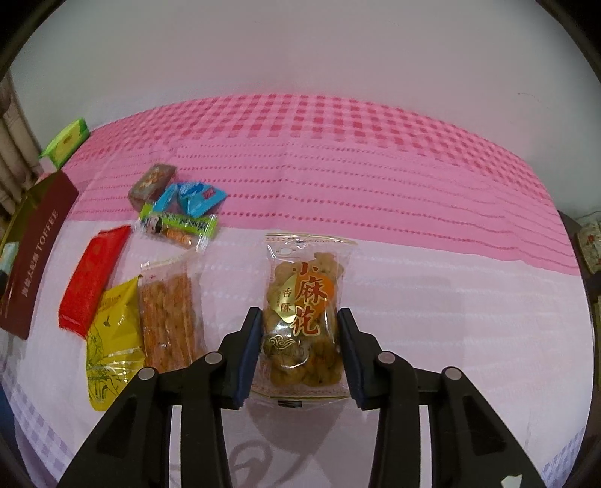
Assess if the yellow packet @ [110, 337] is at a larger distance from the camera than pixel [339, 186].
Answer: No
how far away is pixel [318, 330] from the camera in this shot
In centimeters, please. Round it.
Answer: Approximately 10 centimeters
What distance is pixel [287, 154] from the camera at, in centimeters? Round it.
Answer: Approximately 22 centimeters
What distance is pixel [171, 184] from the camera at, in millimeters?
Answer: Approximately 186 millimeters
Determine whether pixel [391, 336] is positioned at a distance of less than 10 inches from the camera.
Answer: Yes
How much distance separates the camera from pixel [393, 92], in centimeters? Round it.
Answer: Approximately 28 centimeters
